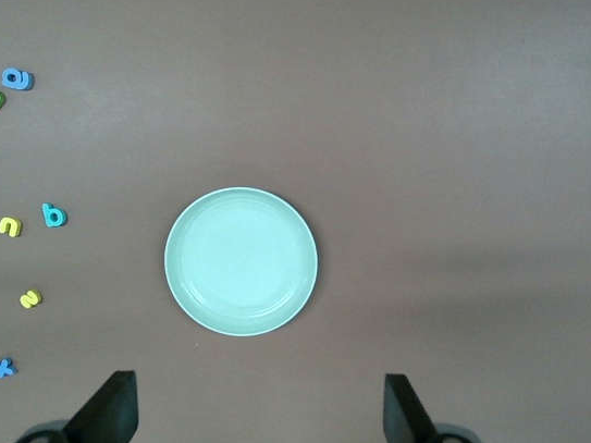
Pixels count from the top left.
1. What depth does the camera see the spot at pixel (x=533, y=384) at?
Approximately 23.3 inches.
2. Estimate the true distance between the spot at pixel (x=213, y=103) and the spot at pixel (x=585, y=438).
Approximately 27.7 inches.
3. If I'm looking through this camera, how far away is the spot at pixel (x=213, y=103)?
Approximately 21.3 inches.
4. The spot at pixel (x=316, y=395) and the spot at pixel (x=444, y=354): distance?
Approximately 7.5 inches.
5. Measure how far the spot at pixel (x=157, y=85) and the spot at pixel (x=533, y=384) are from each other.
Approximately 26.0 inches.
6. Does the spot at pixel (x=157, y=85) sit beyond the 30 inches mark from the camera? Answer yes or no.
No.
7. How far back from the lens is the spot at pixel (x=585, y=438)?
Approximately 23.7 inches.
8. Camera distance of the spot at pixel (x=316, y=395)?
Approximately 23.5 inches.
